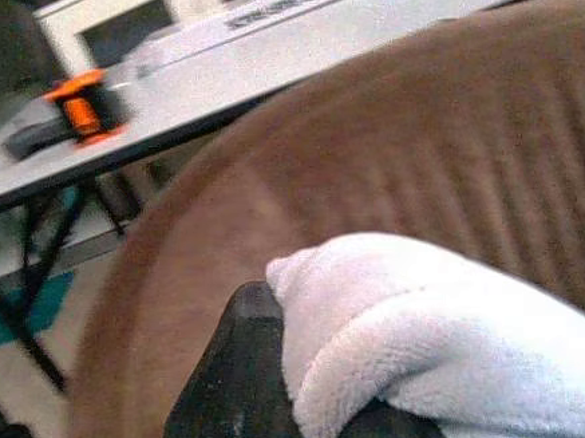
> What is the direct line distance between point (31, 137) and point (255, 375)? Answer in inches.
Around 35.6 in.
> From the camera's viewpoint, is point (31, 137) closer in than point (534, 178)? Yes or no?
No.
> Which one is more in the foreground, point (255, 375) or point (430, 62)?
Point (255, 375).
